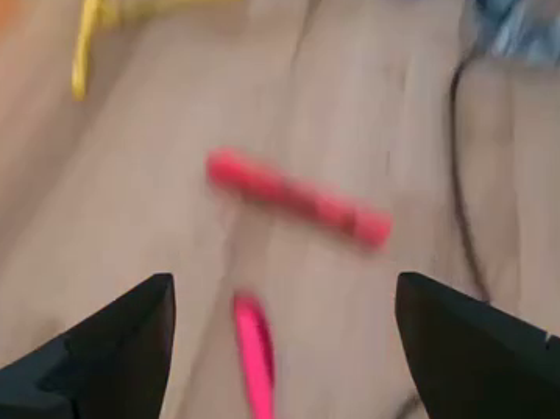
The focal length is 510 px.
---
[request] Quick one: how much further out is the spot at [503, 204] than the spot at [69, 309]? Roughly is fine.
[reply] 106 mm
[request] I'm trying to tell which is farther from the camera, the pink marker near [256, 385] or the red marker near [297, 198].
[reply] the red marker
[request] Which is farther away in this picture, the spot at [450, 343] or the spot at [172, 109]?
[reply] the spot at [172, 109]
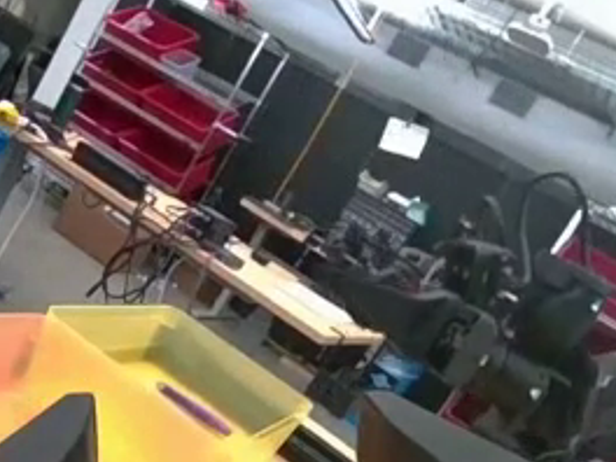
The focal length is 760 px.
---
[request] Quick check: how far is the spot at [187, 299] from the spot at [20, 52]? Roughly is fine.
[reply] 1250 mm
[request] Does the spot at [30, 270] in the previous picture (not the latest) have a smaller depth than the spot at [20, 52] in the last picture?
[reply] yes
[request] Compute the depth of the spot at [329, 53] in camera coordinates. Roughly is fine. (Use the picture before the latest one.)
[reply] 414 mm
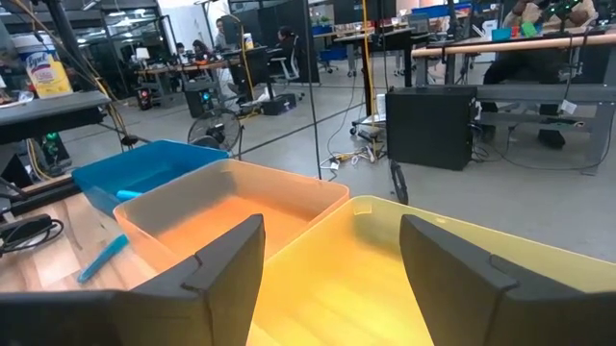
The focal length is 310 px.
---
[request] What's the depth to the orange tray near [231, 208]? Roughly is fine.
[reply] 491 mm
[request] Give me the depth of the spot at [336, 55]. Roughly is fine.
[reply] 5999 mm
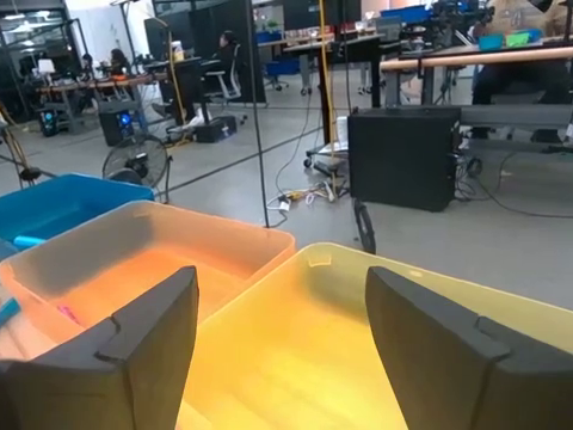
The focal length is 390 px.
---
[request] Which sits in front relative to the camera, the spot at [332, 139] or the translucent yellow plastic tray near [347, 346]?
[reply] the translucent yellow plastic tray near [347, 346]
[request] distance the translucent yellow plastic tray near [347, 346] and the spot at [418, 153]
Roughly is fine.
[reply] 2172 mm
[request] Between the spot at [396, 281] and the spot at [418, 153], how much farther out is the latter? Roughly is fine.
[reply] 2223 mm
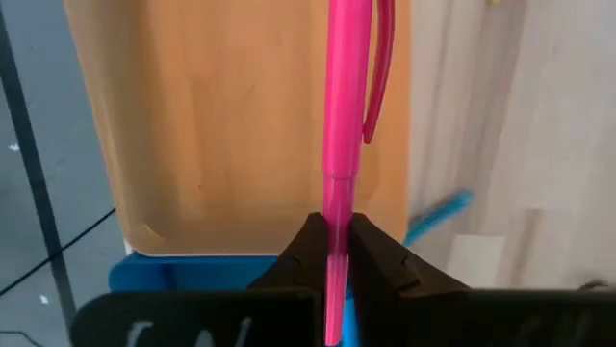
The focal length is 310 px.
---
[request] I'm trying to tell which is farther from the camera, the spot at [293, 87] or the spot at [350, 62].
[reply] the spot at [293, 87]
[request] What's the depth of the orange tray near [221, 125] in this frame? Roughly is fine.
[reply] 244 mm
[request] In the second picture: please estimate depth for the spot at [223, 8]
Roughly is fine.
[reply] 5491 mm
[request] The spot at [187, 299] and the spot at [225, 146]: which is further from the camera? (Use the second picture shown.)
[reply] the spot at [225, 146]
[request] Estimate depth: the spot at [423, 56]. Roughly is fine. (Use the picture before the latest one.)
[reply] 2427 mm
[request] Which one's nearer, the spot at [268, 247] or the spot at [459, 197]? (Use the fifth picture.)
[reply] the spot at [268, 247]
